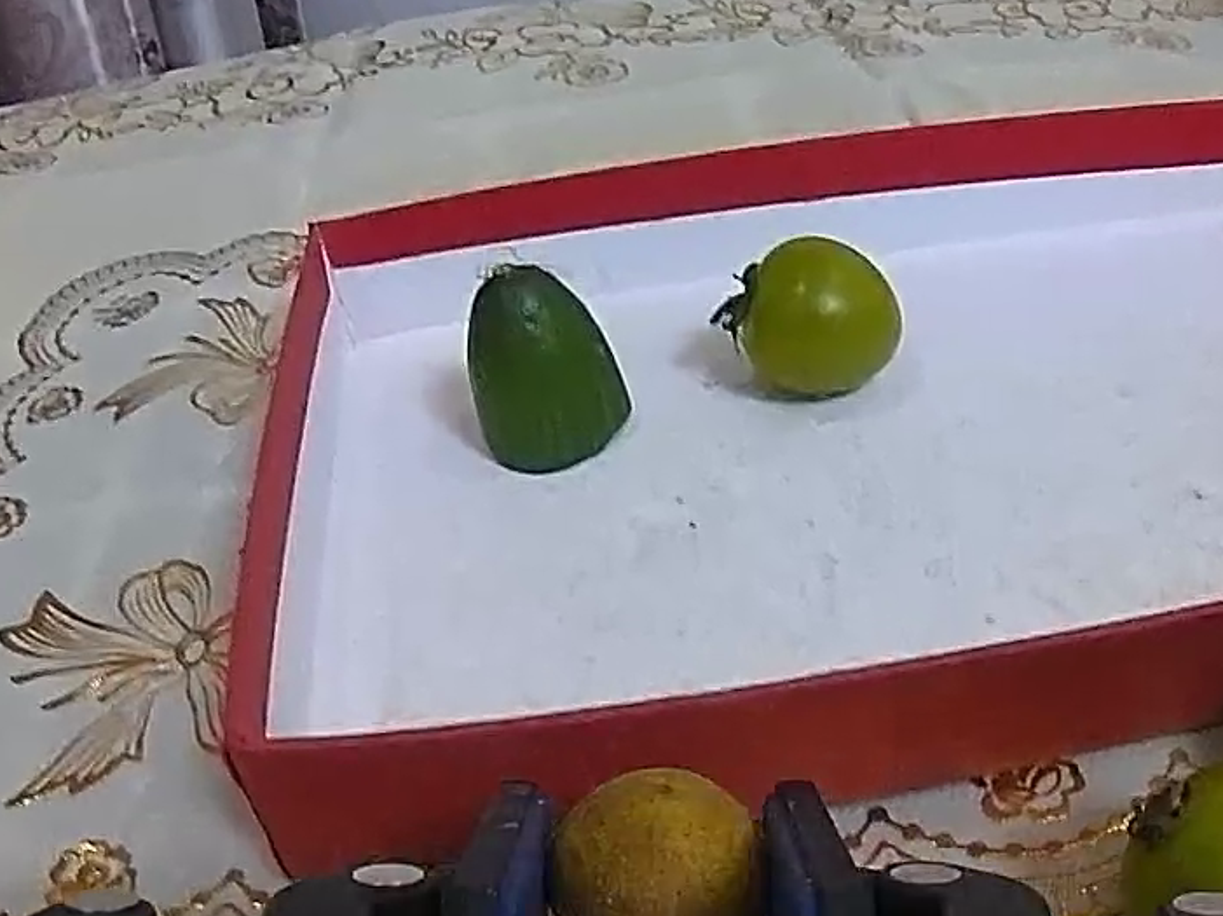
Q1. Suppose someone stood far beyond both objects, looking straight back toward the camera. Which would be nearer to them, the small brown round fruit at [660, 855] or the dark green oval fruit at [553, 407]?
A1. the dark green oval fruit

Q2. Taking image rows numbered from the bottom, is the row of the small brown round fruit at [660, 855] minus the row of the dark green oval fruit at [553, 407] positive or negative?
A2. negative

